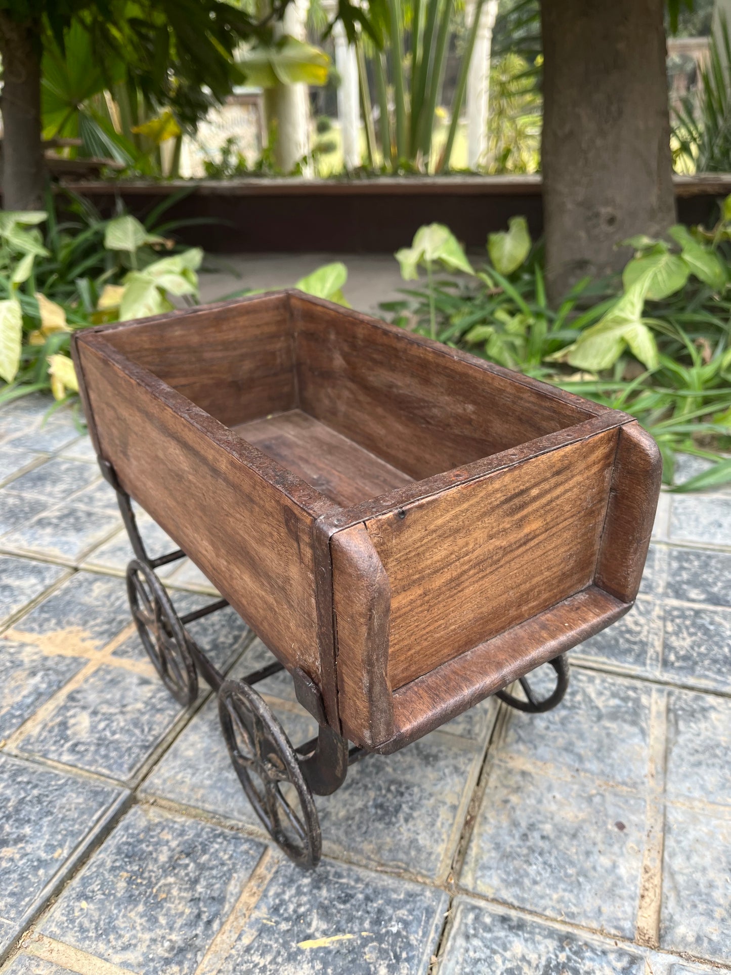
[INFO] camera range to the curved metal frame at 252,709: 44.2 cm.
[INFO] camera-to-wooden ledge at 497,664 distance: 41.3 cm.
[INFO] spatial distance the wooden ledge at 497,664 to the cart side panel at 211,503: 13.7 cm.
